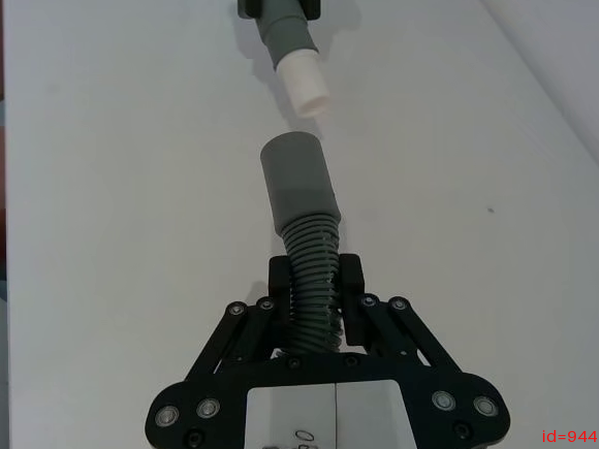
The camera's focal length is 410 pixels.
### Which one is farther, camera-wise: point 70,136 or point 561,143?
point 561,143

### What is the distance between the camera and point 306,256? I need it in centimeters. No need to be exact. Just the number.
16

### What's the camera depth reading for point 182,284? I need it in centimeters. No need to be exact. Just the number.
25

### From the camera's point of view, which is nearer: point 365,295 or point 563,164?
point 365,295

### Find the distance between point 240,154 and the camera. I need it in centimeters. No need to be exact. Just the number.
31

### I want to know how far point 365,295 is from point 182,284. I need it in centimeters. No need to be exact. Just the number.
13

